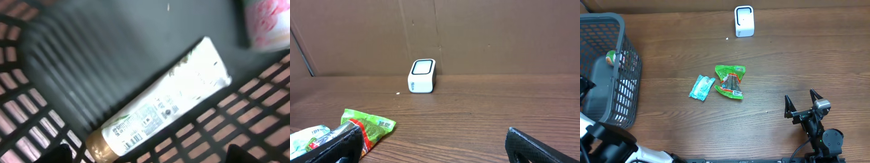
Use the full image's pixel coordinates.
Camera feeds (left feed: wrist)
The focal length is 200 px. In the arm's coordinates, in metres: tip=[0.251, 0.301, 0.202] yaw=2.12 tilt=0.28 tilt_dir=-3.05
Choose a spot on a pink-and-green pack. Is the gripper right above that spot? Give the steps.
Pink-and-green pack: at (280, 9)
Going straight down, the gripper lands at: (128, 83)
Error right in the image ≈ 0.158 m
Error up in the image ≈ 0.091 m
Image right, in the arm's axes = (cos(yaw), sin(yaw)) = (cos(2.12), sin(2.12)) = (-0.522, 0.853)
Image up, in the arm's axes = (-sin(yaw), cos(yaw)) = (-0.853, -0.522)
Move = error right * image right + error up * image up = 0.158 * (-0.522, 0.853) + 0.091 * (-0.853, -0.522) = (-0.160, 0.087) m
New position = tip + move = (0.251, 0.301) + (-0.160, 0.087) = (0.091, 0.388) m
Length of the move = sqrt((-0.160)^2 + 0.087^2) = 0.182 m
Lined up (within 0.02 m)? 0.182 >= 0.02, so no
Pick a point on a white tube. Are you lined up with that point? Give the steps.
White tube: at (160, 99)
Going straight down, the gripper lands at: (128, 83)
Error right in the image ≈ 0.039 m
Error up in the image ≈ -0.015 m
Image right, in the arm's axes = (cos(yaw), sin(yaw)) = (cos(2.12), sin(2.12)) = (-0.522, 0.853)
Image up, in the arm's axes = (-sin(yaw), cos(yaw)) = (-0.853, -0.522)
Move = error right * image right + error up * image up = 0.039 * (-0.522, 0.853) + (-0.015) * (-0.853, -0.522) = (-0.008, 0.041) m
New position = tip + move = (0.251, 0.301) + (-0.008, 0.041) = (0.243, 0.342) m
Length of the move = sqrt((-0.008)^2 + 0.041^2) = 0.042 m
Lined up (within 0.02 m)? 0.042 >= 0.02, so no
